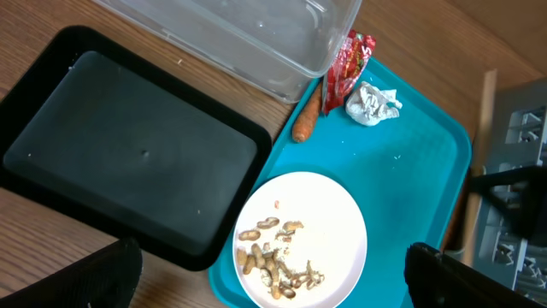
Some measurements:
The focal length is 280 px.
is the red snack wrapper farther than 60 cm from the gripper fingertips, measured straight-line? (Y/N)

N

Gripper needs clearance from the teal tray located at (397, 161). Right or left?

left

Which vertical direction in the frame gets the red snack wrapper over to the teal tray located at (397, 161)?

down

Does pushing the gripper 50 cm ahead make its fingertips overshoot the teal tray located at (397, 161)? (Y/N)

Y

